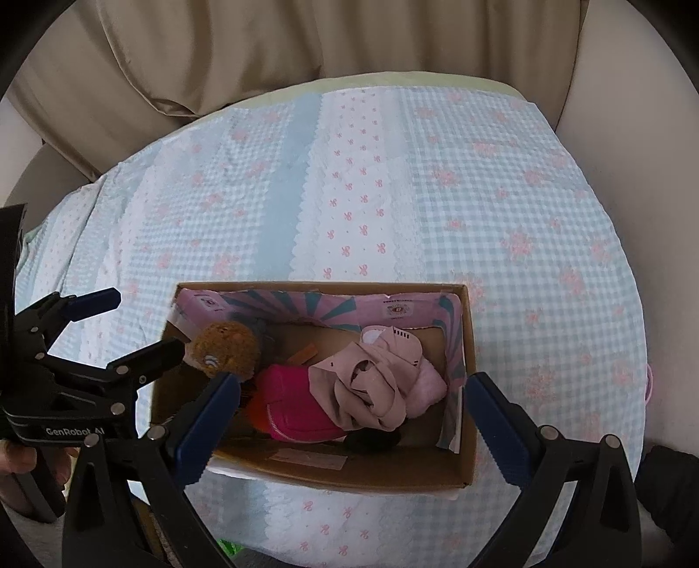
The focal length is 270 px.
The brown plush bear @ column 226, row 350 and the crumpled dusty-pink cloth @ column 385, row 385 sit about 13.9 cm from each other.
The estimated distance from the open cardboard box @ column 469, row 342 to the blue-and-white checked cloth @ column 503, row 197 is 28.4 cm.
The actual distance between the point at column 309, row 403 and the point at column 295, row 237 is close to 24.3 cm.
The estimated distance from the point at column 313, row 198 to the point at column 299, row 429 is 33.1 cm.
